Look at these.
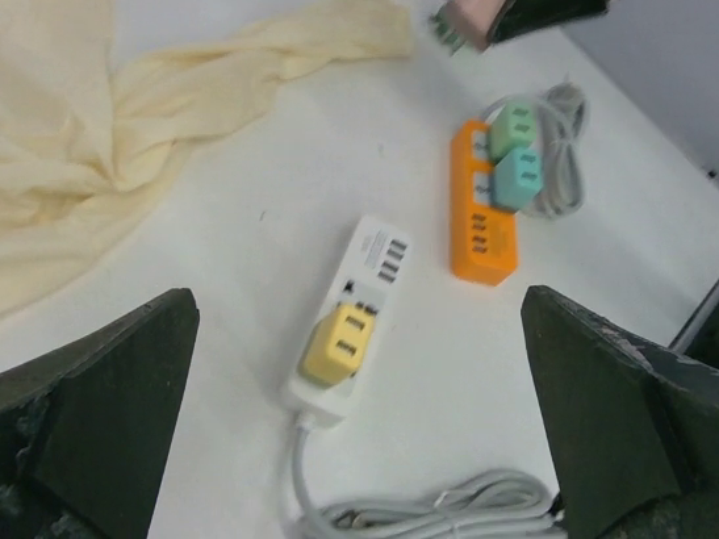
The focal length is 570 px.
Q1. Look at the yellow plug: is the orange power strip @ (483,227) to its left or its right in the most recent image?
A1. right

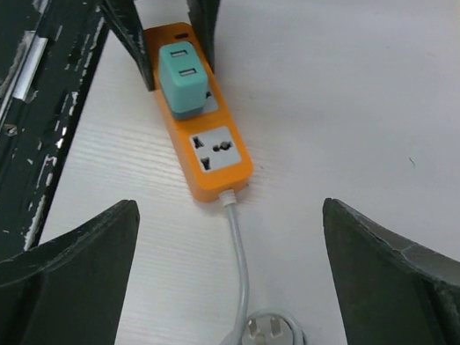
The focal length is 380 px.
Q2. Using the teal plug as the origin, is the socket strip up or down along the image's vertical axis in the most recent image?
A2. down

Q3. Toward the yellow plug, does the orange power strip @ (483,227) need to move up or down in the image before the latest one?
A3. down

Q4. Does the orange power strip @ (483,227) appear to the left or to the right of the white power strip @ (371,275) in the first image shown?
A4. right

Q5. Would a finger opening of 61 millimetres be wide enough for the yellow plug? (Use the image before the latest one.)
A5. Yes

